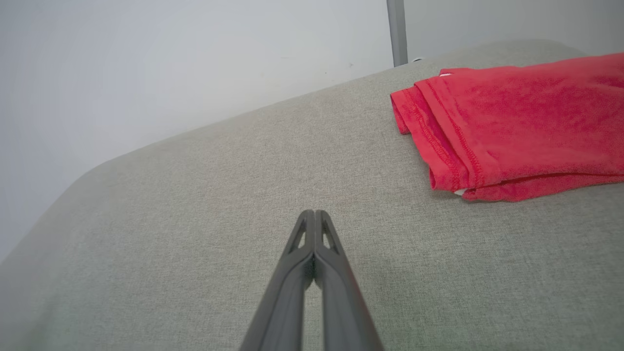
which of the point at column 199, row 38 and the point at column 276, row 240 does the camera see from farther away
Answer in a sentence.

It would be the point at column 199, row 38.

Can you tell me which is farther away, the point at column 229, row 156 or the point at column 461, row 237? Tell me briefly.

the point at column 229, row 156

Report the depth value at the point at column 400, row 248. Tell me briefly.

Close to 0.190 meters.

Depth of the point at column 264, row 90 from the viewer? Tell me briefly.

Somewhere near 0.673 meters.

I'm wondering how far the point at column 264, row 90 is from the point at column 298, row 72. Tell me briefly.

Approximately 0.109 meters.

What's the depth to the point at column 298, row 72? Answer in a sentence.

It's about 0.638 meters away.

